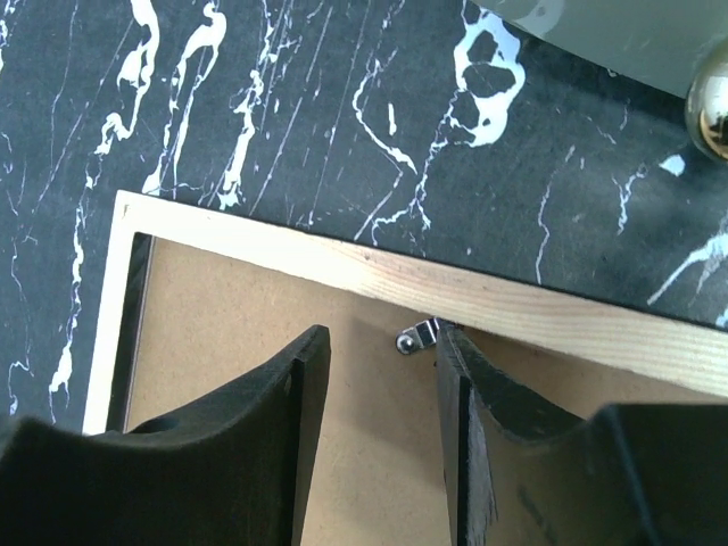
For this image, determine the depth of pixel x=209, y=132.
(A) 12.9 cm
(B) 7.7 cm
(C) 36.2 cm
(D) 21.6 cm
D
what is distance of pixel x=461, y=304 to the camera
(A) 13.9 cm
(B) 26.9 cm
A
Depth estimate for pixel x=361, y=148, please.
(A) 42.4 cm
(B) 27.6 cm
(C) 65.2 cm
(D) 17.9 cm
D
Which is nearest the camera out of pixel x=324, y=505 and pixel x=102, y=96?
(A) pixel x=102, y=96
(B) pixel x=324, y=505
B
Range to pixel x=127, y=29?
(A) 88.5 cm
(B) 57.4 cm
(C) 24.2 cm
(D) 37.3 cm
C
What's the depth of pixel x=269, y=516 in this frame?
(A) 18.1 cm
(B) 3.9 cm
(C) 8.4 cm
C
